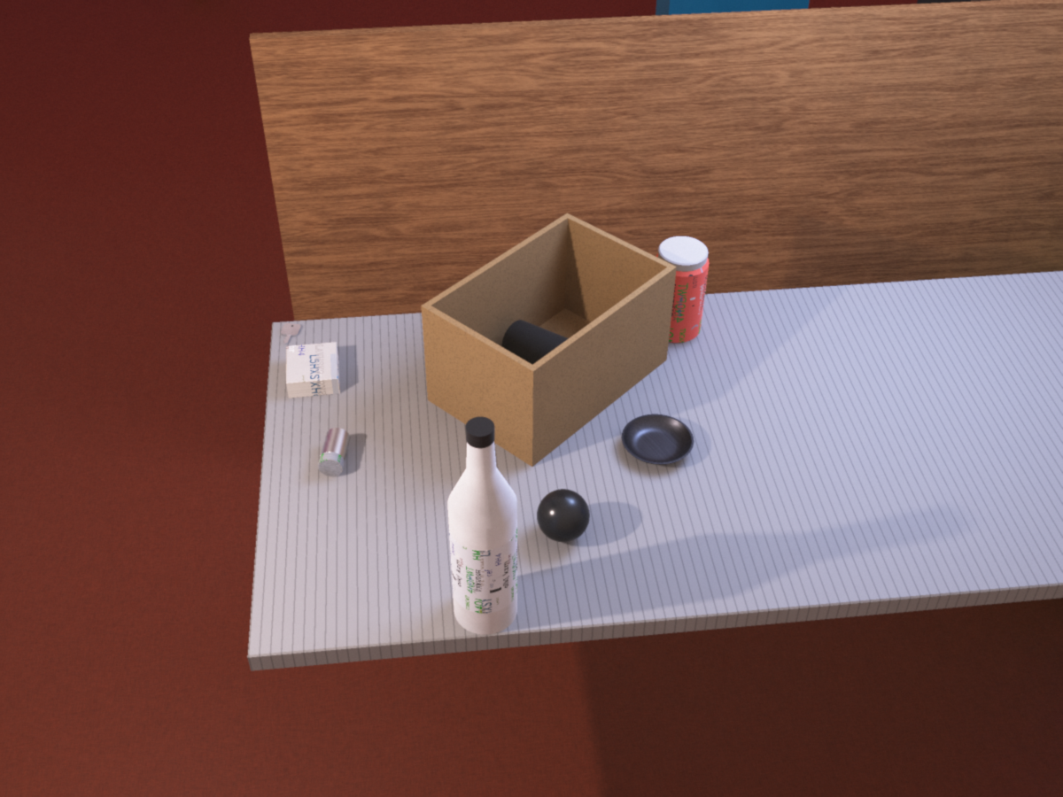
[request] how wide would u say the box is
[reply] In reality, the box is 0.07 m wide.
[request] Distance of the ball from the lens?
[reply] Relative to the camera, the ball sits at a depth of 1.48 m.
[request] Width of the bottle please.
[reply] The bottle measures 0.07 m across.
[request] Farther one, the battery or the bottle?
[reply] Of the battery and the bottle, the camera is farther from the battery.
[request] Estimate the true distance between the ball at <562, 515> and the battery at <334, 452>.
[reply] From the ball at <562, 515> to the battery at <334, 452> it is 0.33 m.
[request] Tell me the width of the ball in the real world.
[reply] Width-wise, the ball comes in at 0.06 m.
